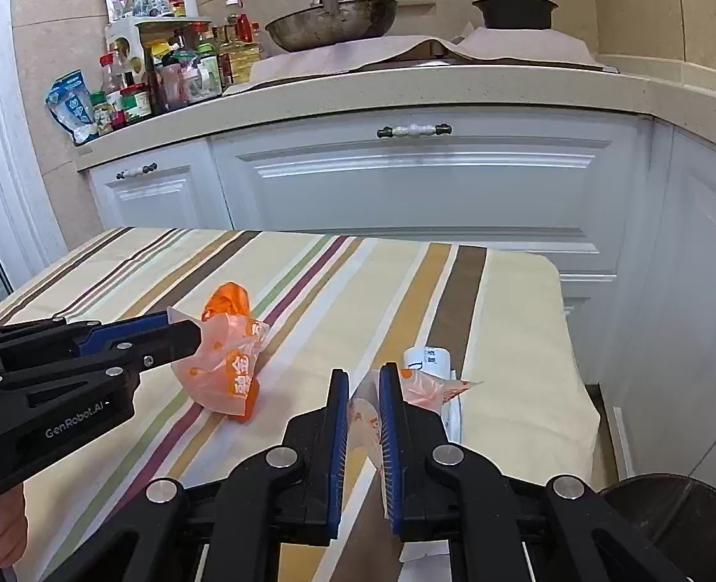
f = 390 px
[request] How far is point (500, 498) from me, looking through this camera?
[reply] 6.3 cm.
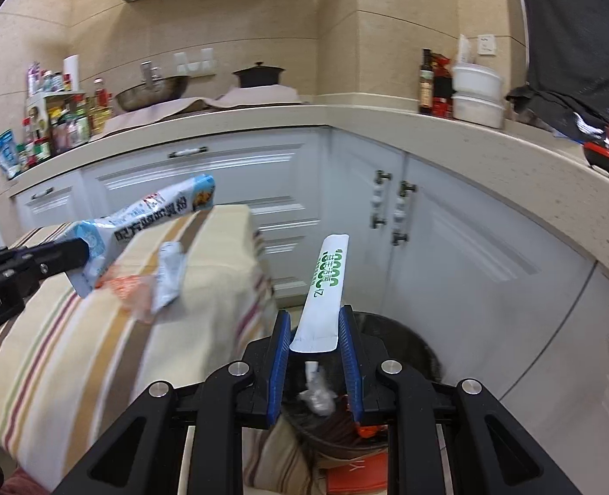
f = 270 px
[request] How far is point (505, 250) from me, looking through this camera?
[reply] 23.6 cm.
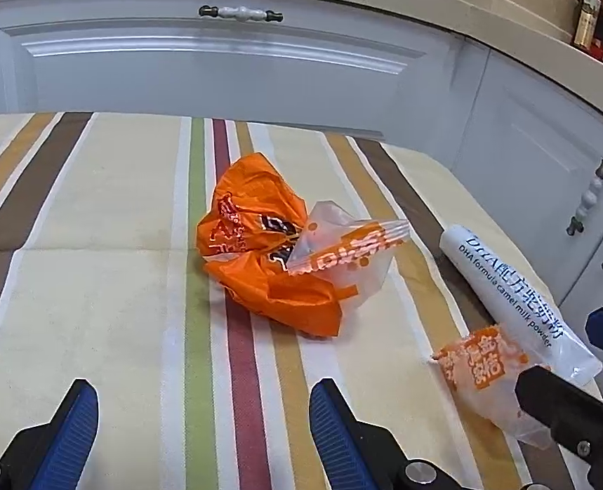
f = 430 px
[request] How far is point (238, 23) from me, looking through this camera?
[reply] 56.7 cm.
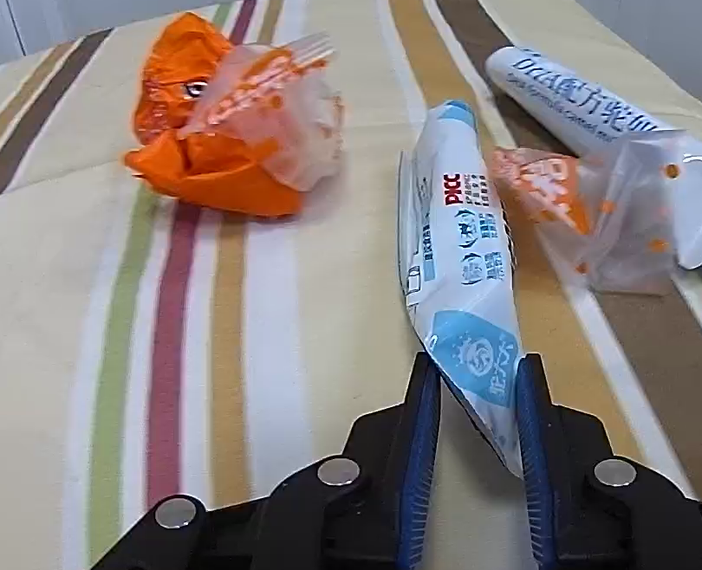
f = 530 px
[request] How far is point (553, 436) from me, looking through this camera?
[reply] 8.8 cm.
